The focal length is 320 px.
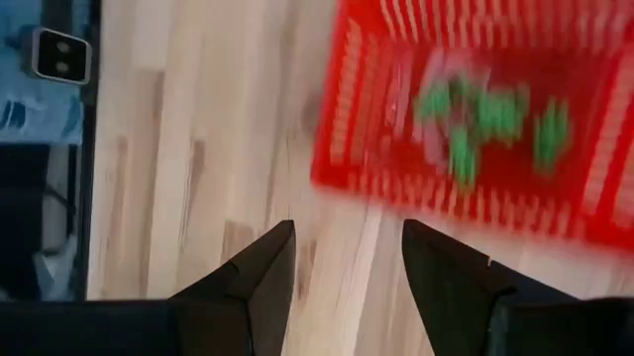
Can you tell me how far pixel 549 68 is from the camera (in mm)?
179

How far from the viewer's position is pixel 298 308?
0.258 meters

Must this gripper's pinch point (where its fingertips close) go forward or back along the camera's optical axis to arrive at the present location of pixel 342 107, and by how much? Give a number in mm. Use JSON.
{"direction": "forward", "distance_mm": 80}

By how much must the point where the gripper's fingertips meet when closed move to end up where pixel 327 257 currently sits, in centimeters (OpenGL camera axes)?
(-0.7, -4.3, -13.6)

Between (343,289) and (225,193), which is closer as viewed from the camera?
(343,289)

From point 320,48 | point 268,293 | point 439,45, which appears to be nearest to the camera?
point 268,293

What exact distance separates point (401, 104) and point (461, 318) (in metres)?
0.166

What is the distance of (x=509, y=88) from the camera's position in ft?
0.615

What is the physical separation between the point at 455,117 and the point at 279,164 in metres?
0.133

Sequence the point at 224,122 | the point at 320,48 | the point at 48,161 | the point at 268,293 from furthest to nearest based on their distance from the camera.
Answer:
the point at 48,161 > the point at 224,122 > the point at 320,48 > the point at 268,293

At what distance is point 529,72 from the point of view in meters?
0.183

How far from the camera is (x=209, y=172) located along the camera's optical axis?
286 millimetres

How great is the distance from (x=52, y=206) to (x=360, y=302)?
14.31 inches

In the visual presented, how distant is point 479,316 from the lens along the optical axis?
0.205 ft

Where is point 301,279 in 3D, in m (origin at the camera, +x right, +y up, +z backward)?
(-0.017, -0.081, -0.255)

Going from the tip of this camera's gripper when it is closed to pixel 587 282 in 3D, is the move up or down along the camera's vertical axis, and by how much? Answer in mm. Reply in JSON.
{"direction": "down", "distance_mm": 42}

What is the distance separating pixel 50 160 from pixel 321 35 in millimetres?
333

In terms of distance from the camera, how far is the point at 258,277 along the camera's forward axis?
0.066 meters

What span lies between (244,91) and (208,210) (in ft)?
0.362

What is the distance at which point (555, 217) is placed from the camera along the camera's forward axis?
0.162m

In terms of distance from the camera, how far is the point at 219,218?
0.284 m

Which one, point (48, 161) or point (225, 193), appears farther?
point (48, 161)

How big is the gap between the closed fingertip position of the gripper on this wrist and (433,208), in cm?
7.4

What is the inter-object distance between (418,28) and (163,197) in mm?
267

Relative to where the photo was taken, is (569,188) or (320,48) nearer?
(569,188)

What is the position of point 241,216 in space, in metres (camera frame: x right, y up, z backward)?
(-0.070, -0.033, -0.275)

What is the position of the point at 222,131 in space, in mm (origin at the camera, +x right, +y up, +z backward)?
(-87, 41, -277)
